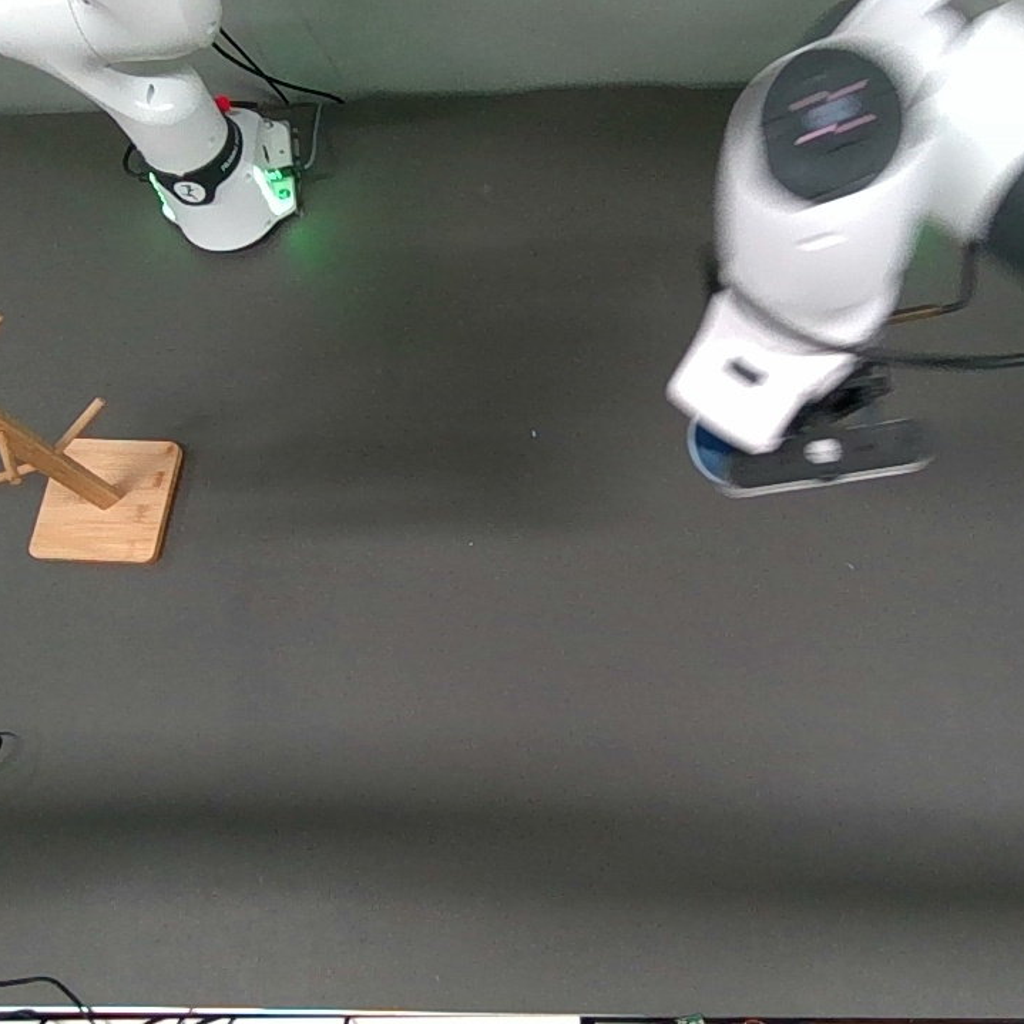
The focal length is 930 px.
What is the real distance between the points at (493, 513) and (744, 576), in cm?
30.7
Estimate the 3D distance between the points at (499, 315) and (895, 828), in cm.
77.1
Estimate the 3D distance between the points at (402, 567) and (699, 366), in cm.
66.8
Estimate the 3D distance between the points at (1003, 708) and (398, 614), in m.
0.683
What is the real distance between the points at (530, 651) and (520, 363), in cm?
37.4
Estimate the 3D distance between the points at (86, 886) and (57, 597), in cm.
33.3
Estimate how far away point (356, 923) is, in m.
0.966
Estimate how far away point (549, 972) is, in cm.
94.2
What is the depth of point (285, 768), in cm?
102.0
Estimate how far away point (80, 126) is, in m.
1.356
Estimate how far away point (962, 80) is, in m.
0.407
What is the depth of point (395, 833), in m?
0.995
